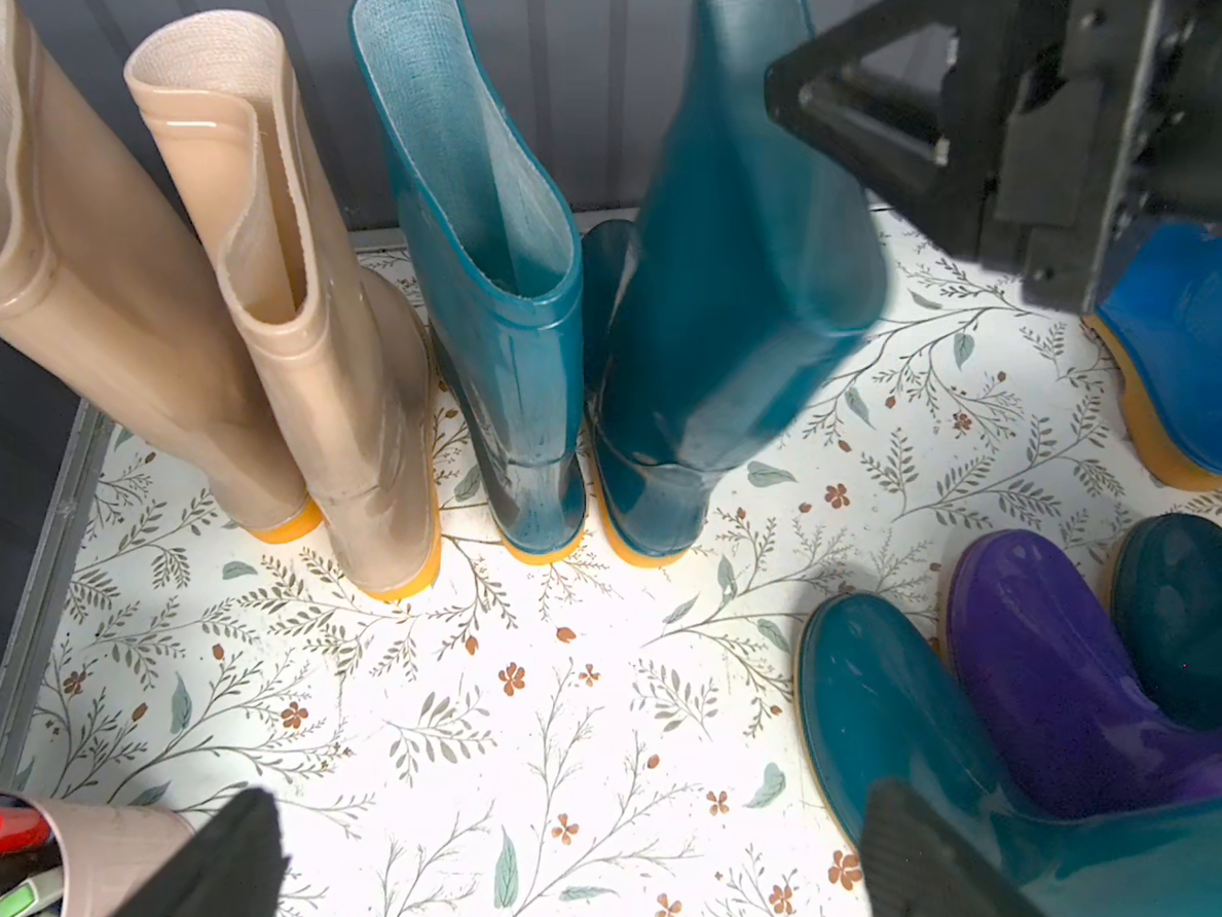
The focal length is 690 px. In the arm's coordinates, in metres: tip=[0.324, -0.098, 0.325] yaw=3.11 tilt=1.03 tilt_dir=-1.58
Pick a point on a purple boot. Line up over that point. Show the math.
Purple boot: at (1097, 754)
Where the gripper would land: (584, 870)
Error right in the picture ≈ 0.231 m
Error up in the picture ≈ 0.040 m
Picture right, in the arm's axes = (cos(yaw), sin(yaw)) = (cos(3.11), sin(3.11)) = (-1.000, 0.032)
Picture up, in the arm's axes = (-sin(yaw), cos(yaw)) = (-0.032, -1.000)
Move = error right * picture right + error up * picture up = 0.231 * (-1.000, 0.032) + 0.040 * (-0.032, -1.000) = (-0.232, -0.033) m
Goal = tip + move = (0.324, -0.098) + (-0.232, -0.033) = (0.092, -0.131) m
Length of the move = sqrt((-0.232)^2 + (-0.033)^2) = 0.234 m
Lined up to begin with (within 0.02 m)? 0.234 >= 0.02, so no
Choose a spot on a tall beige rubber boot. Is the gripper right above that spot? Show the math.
Tall beige rubber boot: at (48, 240)
Where the gripper would land: (584, 870)
Error right in the picture ≈ -0.174 m
Error up in the picture ≈ 0.163 m
Picture right, in the arm's axes = (cos(yaw), sin(yaw)) = (cos(3.11), sin(3.11)) = (-1.000, 0.032)
Picture up, in the arm's axes = (-sin(yaw), cos(yaw)) = (-0.032, -1.000)
Move = error right * picture right + error up * picture up = -0.174 * (-1.000, 0.032) + 0.163 * (-0.032, -1.000) = (0.169, -0.169) m
Goal = tip + move = (0.324, -0.098) + (0.169, -0.169) = (0.493, -0.267) m
Length of the move = sqrt(0.169^2 + (-0.169)^2) = 0.239 m
Lined up (within 0.02 m)? 0.239 >= 0.02, so no
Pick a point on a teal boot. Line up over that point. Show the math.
Teal boot: at (795, 300)
Where the gripper would land: (584, 870)
Error right in the picture ≈ 0.067 m
Error up in the picture ≈ 0.132 m
Picture right, in the arm's axes = (cos(yaw), sin(yaw)) = (cos(3.11), sin(3.11)) = (-1.000, 0.032)
Picture up, in the arm's axes = (-sin(yaw), cos(yaw)) = (-0.032, -1.000)
Move = error right * picture right + error up * picture up = 0.067 * (-1.000, 0.032) + 0.132 * (-0.032, -1.000) = (-0.071, -0.130) m
Goal = tip + move = (0.324, -0.098) + (-0.071, -0.130) = (0.253, -0.228) m
Length of the move = sqrt((-0.071)^2 + (-0.130)^2) = 0.148 m
Lined up to begin with (within 0.02 m)? 0.148 >= 0.02, so no
